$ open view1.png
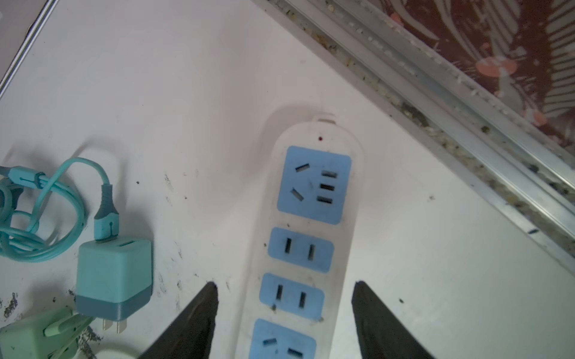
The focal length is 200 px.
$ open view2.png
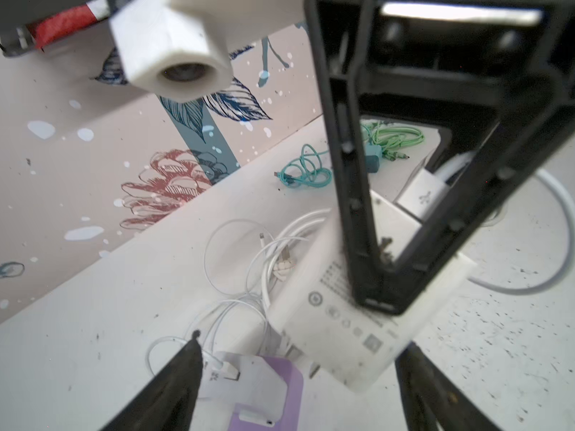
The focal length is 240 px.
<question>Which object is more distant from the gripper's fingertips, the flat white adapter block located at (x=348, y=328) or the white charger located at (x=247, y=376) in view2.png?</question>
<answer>the white charger</answer>
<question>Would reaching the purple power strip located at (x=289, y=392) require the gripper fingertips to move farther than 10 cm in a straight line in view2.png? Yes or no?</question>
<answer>yes</answer>
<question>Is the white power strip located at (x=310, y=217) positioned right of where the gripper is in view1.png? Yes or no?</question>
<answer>yes</answer>
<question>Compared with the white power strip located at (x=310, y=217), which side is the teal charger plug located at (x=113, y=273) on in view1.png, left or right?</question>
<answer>left</answer>
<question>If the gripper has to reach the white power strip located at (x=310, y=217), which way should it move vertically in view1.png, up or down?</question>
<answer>up</answer>
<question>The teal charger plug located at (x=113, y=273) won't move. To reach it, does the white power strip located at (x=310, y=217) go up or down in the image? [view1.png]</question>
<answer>down</answer>
